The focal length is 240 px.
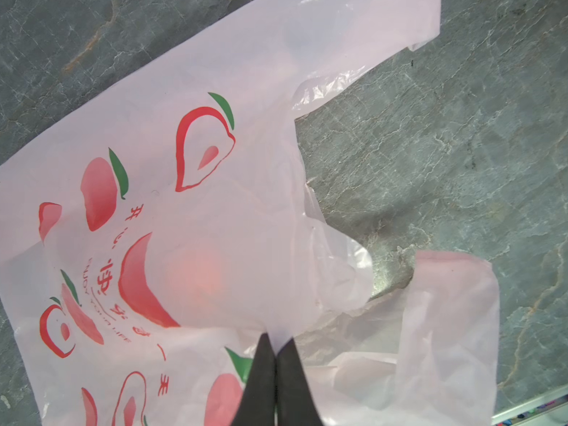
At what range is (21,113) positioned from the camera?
245 millimetres

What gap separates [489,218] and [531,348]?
13.7 cm

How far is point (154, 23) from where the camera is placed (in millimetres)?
243

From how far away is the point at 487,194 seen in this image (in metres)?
0.262

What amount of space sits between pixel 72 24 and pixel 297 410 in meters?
0.373

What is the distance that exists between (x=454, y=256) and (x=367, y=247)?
0.290ft

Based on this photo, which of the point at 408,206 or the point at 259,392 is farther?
the point at 408,206

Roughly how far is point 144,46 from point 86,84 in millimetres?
75

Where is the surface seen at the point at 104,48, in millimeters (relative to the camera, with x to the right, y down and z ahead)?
(-191, -163, 243)

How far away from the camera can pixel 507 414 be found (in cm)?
27.9

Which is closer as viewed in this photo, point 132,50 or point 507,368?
point 132,50

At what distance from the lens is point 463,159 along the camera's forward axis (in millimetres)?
259

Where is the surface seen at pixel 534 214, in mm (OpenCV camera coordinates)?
(255, 1, 264)

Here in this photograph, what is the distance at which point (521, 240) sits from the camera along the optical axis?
26.6 cm

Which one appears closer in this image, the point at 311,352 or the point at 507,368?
the point at 311,352

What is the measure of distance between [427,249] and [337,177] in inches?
4.62

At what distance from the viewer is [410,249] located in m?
0.264

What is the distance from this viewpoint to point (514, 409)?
0.278 metres

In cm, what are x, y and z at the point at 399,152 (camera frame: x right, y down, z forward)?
(11.8, -5.8, 25.7)

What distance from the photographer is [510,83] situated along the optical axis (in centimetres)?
25.5

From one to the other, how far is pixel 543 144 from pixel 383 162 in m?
0.159
